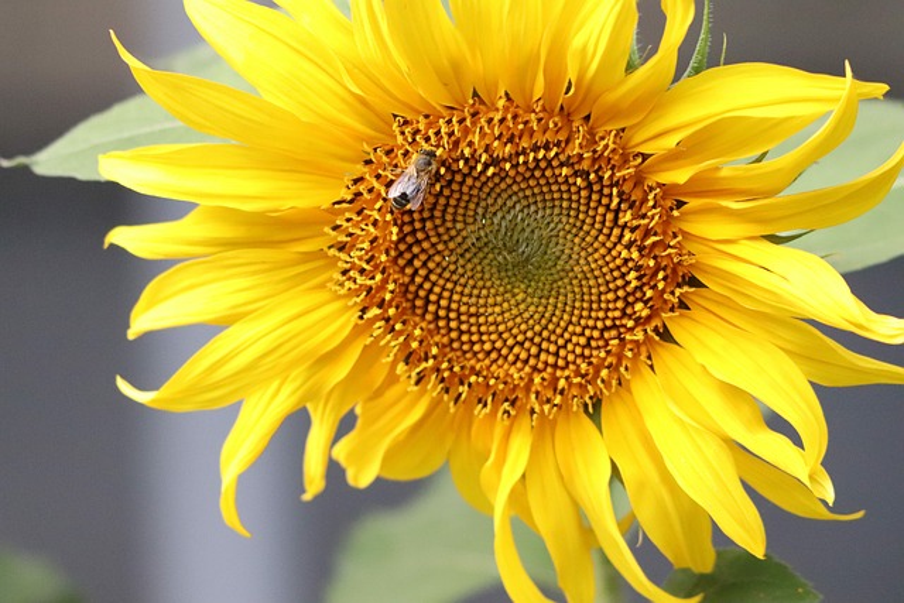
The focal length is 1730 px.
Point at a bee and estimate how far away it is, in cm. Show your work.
Pixel: (413, 181)
Opposite edges: (396, 209), (432, 150)
Size in pixels = √((432 − 396)² + (209 − 150)²) = 69 px
True size ≈ 1.5 cm
Distance = focal length × true size ÷ size in pixels = 1730 × 1.5 ÷ 69 = 37.6 cm
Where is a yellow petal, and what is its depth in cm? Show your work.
Pixel: (739, 100)
Opposite edges: (626, 132), (886, 86)
Size in pixels = √((886 − 626)² + (132 − 86)²) = 264 px
True size ≈ 5.1 cm
Distance = focal length × true size ÷ size in pixels = 1730 × 5.1 ÷ 264 = 33.4 cm
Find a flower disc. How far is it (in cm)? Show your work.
Pixel: (512, 256)
Opposite edges: (342, 219), (678, 293)
Size in pixels = √((678 − 342)² + (293 − 219)²) = 344 px
True size ≈ 7.6 cm
Distance = focal length × true size ÷ size in pixels = 1730 × 7.6 ÷ 344 = 38.2 cm
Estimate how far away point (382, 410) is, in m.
0.396
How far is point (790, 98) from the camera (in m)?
0.331
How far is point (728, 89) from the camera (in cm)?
33.5
